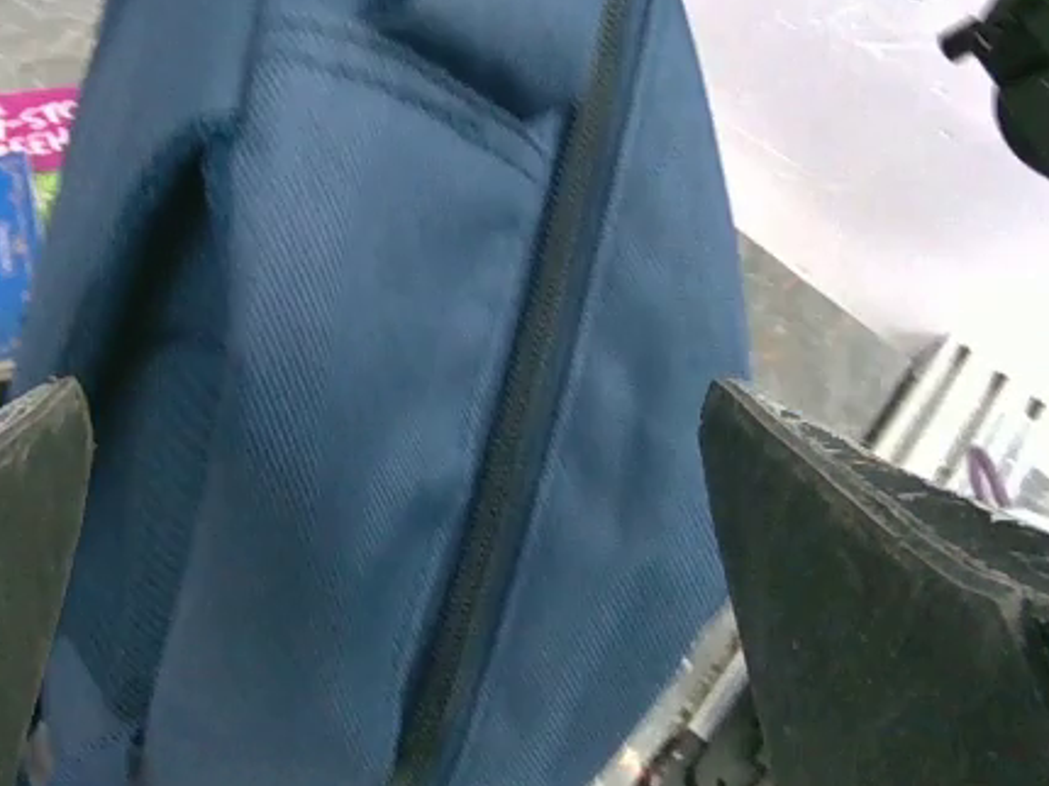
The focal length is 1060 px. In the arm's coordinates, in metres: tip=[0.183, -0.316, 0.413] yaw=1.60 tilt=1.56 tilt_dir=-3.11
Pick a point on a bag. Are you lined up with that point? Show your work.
Bag: at (389, 311)
Going straight down, the gripper lands at: (373, 462)
Error right in the image ~ 0.000 m
Error up in the image ~ 0.019 m
Image right, in the arm's axes = (cos(yaw), sin(yaw)) = (cos(1.60), sin(1.60)) = (-0.029, 1.000)
Image up, in the arm's axes = (-sin(yaw), cos(yaw)) = (-1.000, -0.029)
Move = error right * image right + error up * image up = 0.000 * (-0.029, 1.000) + 0.019 * (-1.000, -0.029) = (-0.019, -0.001) m
Target = tip + move = (0.183, -0.316) + (-0.019, -0.001) = (0.164, -0.317) m
Distance to move = sqrt((-0.019)**2 + (-0.001)**2) = 0.019 m
Lined up (within 0.02 m)? 0.019 < 0.02, so yes
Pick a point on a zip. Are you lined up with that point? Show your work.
Zip: at (511, 467)
Going straight down, the gripper lands at: (373, 462)
Error right in the image ~ 0.029 m
Error up in the image ~ 0.012 m
Image right, in the arm's axes = (cos(yaw), sin(yaw)) = (cos(1.60), sin(1.60)) = (-0.029, 1.000)
Image up, in the arm's axes = (-sin(yaw), cos(yaw)) = (-1.000, -0.029)
Move = error right * image right + error up * image up = 0.029 * (-0.029, 1.000) + 0.012 * (-1.000, -0.029) = (-0.013, 0.029) m
Target = tip + move = (0.183, -0.316) + (-0.013, 0.029) = (0.170, -0.287) m
Distance to move = sqrt((-0.013)**2 + 0.029**2) = 0.032 m
Lined up (within 0.02 m)? 0.032 >= 0.02, so no
